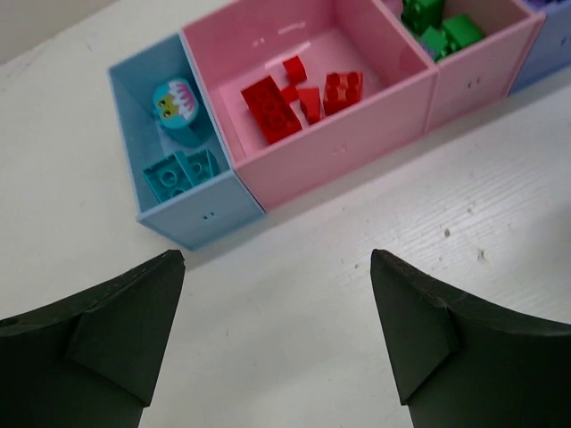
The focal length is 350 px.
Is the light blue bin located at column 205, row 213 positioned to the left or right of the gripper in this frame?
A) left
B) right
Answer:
A
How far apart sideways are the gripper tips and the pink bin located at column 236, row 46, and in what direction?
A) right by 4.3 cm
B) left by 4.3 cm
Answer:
B
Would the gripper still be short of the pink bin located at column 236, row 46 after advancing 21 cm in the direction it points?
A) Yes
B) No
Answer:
A
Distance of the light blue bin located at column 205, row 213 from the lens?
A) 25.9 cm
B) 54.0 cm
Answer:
A
